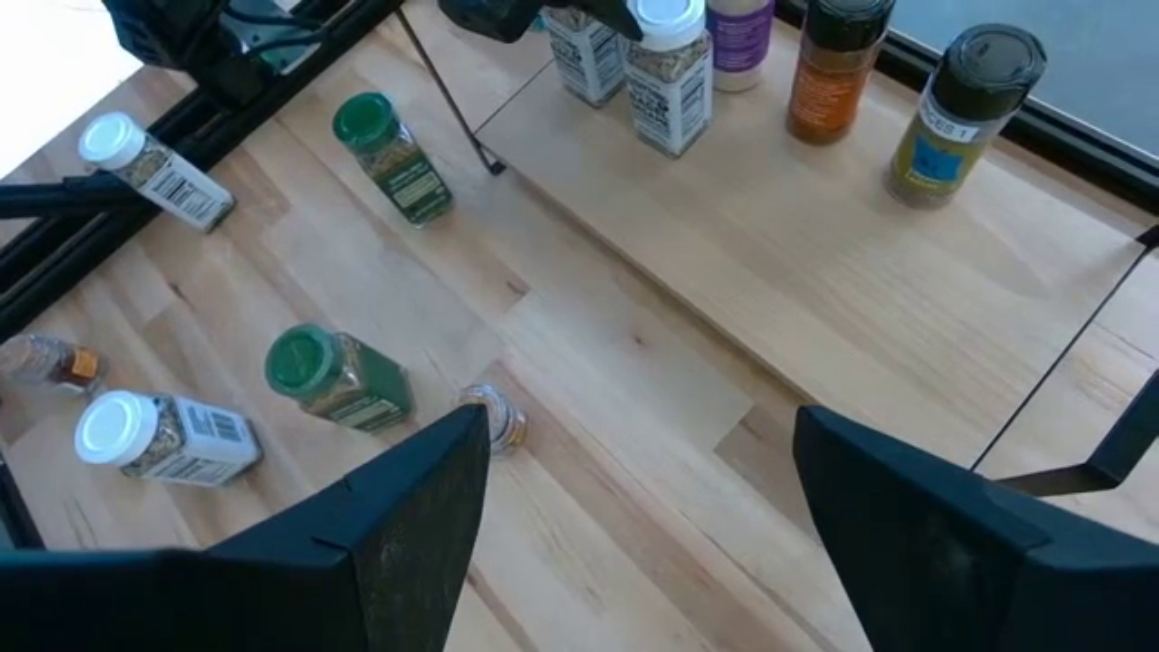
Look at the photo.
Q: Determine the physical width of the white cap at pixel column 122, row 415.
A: Somewhere near 0.046 m.
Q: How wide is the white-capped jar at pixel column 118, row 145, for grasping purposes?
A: Around 0.042 m across.
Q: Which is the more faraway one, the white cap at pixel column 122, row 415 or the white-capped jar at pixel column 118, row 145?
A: The white-capped jar, by depth.
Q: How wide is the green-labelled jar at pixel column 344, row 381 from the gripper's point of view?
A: Looks like 0.053 m.
